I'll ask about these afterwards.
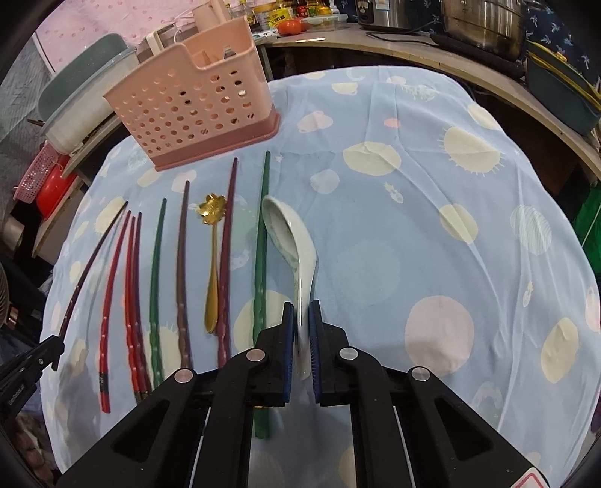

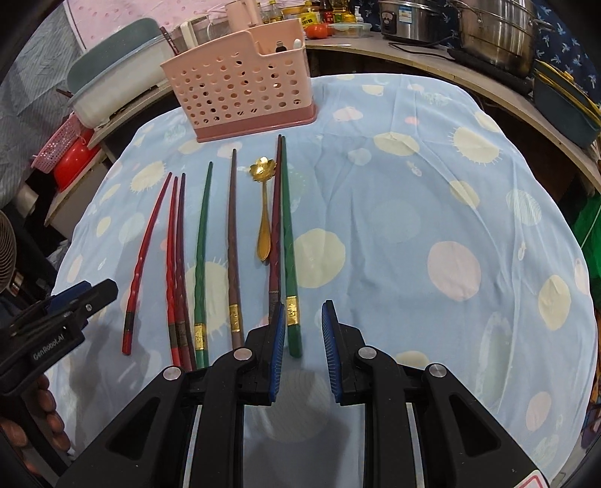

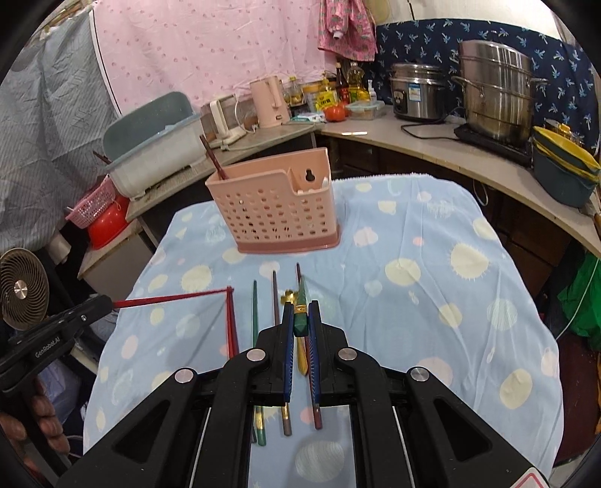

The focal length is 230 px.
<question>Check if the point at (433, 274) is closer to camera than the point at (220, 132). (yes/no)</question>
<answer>yes</answer>
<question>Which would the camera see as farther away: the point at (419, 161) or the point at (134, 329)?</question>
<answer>the point at (419, 161)</answer>
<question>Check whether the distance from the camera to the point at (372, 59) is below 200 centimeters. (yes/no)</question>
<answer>yes</answer>
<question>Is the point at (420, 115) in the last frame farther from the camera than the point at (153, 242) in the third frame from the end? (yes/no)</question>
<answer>yes</answer>
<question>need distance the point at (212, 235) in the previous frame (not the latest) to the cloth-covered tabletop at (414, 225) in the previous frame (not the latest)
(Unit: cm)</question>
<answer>17.2 centimeters</answer>
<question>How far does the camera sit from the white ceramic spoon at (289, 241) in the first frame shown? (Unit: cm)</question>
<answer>15.6 centimeters</answer>
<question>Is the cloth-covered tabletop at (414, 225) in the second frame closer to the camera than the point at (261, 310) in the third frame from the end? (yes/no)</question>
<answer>no</answer>
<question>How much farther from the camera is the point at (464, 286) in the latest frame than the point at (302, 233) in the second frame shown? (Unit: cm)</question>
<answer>7.4 centimeters</answer>
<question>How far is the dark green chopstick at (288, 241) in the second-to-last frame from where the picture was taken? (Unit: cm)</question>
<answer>18.2 centimeters</answer>
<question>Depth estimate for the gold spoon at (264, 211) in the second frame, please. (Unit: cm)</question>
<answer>20.5 centimeters</answer>
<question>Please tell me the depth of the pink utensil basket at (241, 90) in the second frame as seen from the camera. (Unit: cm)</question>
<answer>23.2 centimeters</answer>
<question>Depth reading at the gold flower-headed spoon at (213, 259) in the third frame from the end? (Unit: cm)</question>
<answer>17.3 centimeters</answer>
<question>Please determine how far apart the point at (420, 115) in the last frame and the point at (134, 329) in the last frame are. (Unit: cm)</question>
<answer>112.8 centimeters</answer>
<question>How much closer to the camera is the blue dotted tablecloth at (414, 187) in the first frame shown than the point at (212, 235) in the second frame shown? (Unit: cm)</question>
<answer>3.8 centimeters</answer>
